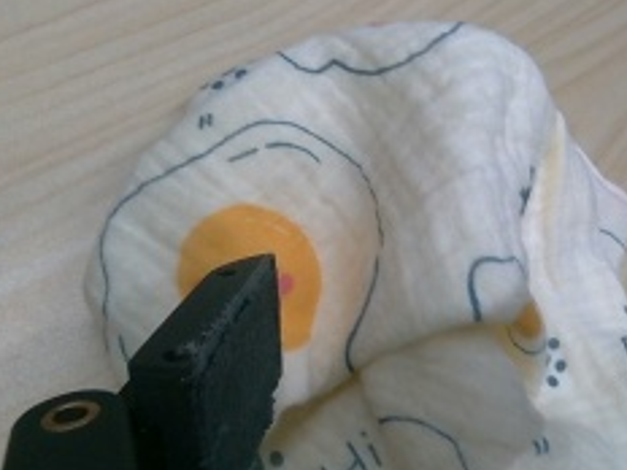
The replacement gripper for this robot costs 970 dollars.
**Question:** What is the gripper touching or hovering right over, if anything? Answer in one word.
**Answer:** Cloth

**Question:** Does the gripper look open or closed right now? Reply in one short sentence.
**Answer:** The gripper looks closed.

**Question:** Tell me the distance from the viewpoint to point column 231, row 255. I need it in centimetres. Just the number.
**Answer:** 12.5

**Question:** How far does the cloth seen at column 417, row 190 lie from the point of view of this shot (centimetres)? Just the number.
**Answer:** 11.9

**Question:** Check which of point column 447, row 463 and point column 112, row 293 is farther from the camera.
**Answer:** point column 112, row 293

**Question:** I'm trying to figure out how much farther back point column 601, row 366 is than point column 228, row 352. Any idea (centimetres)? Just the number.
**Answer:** 6.9

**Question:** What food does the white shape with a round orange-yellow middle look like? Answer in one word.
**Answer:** Egg

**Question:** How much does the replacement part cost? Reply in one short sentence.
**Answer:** It costs 970 dollars.

